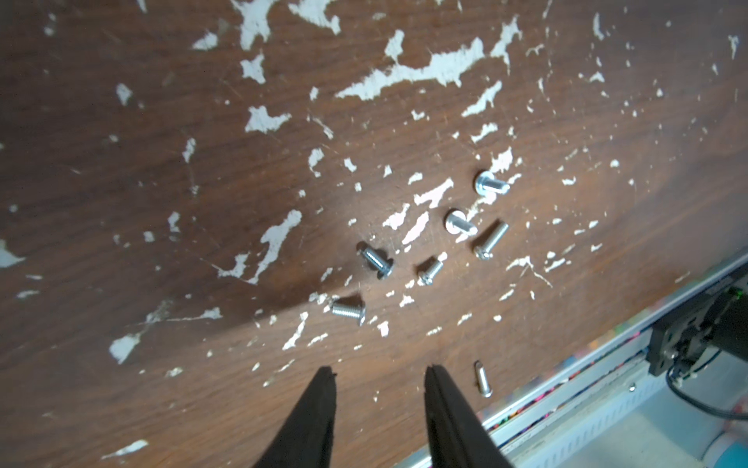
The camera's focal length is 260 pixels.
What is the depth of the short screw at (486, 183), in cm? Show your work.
Real size ≈ 1.5 cm
Opposite edges: (476, 177), (502, 194)
Size in pixels = √((502 − 476)² + (194 − 177)²) = 31 px
Depth = focal length × real size ÷ size in pixels = 260 × 1.5 ÷ 31 = 12.6 cm
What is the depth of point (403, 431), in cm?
17.3
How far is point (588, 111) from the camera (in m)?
0.147
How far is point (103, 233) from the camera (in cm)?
8.7
